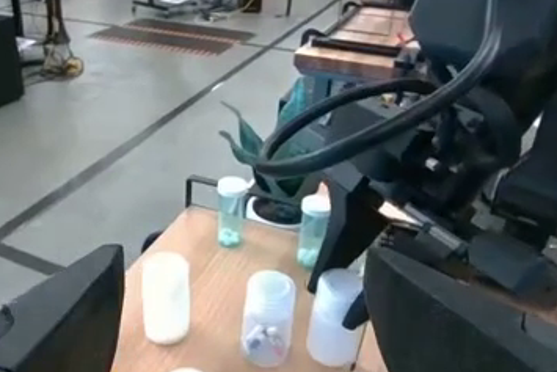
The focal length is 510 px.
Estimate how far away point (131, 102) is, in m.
3.634
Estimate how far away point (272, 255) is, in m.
0.461
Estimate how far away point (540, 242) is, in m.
0.293
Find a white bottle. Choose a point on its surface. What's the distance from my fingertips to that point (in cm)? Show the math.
Where the fingertips would meet: at (255, 272), depth ≈ 11.0 cm
White bottle: at (165, 266), depth ≈ 35.6 cm
Forward = object depth - fingertip depth = 35.6 - 11.0 = 24.6 cm
Right of the fingertips ≈ -4.0 cm
Down from the fingertips ≈ 3.9 cm
Total distance = sqrt(forward^2 + right^2 + down^2) = sqrt(24.6^2 + (-4.0)^2 + 3.9^2) = 25.2 cm
